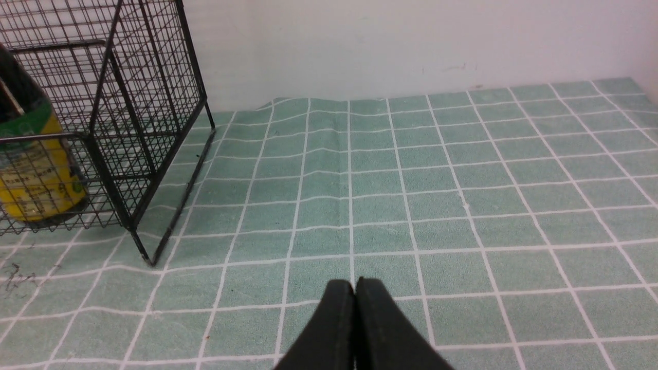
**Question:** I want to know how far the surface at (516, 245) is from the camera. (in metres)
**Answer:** Depth: 0.364 m.

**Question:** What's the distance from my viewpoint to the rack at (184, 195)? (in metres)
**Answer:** I'd estimate 0.445 m.

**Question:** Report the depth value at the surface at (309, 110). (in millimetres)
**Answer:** Approximately 549 mm.

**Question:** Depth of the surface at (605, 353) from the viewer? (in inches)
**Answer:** The depth is 3.3 in.

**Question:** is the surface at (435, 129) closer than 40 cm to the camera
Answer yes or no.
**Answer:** no

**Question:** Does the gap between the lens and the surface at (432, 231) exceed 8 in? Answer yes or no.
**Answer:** yes

